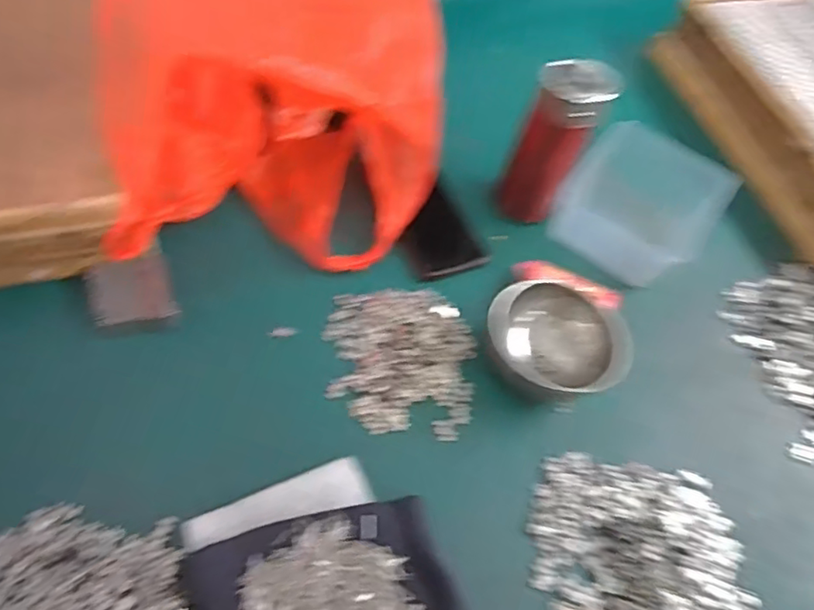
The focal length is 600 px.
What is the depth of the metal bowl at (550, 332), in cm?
53.8
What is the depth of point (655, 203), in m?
0.59
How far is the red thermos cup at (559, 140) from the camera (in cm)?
60.0
